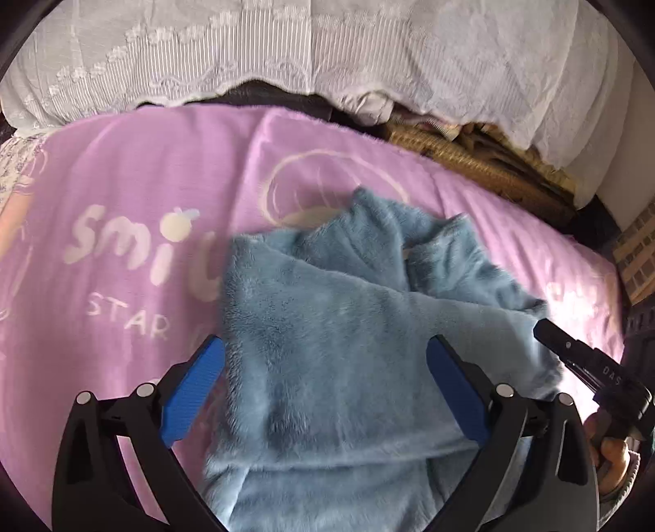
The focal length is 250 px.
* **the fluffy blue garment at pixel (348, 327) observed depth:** 6.5 inches.
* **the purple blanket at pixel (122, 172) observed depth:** 8.0 inches.
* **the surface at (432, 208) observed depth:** 10.6 inches.
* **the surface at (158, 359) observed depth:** 5.6 inches.
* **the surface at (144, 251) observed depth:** 7.0 inches.
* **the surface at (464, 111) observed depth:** 13.4 inches.
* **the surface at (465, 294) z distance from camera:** 8.6 inches.
